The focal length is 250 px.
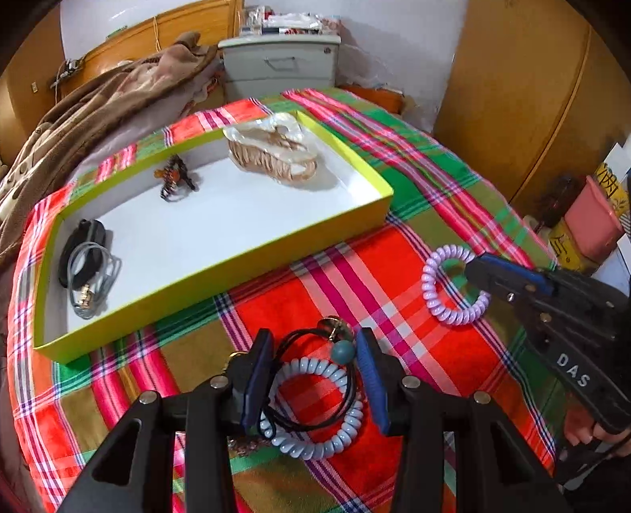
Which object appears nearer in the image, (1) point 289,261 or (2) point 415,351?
(2) point 415,351

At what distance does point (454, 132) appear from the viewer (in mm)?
961

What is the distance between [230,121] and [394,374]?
315mm

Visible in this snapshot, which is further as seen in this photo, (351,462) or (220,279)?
(220,279)

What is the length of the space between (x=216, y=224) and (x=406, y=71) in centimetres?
130.8

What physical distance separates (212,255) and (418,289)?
0.453ft

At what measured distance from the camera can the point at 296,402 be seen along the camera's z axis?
109 millimetres

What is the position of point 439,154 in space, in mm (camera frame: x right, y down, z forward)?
(149, -125, 253)

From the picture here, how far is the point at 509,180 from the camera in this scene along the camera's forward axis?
626mm

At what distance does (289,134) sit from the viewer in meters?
0.188

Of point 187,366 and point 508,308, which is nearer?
point 187,366

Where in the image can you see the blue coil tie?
(317, 408)

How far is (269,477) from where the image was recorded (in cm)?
8.3

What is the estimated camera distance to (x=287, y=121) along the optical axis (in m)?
0.186

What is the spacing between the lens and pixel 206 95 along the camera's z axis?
0.648m

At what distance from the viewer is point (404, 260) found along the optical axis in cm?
16.2

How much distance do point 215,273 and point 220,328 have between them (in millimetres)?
33

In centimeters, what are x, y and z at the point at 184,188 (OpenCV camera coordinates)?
(-11.5, -6.1, 19.0)
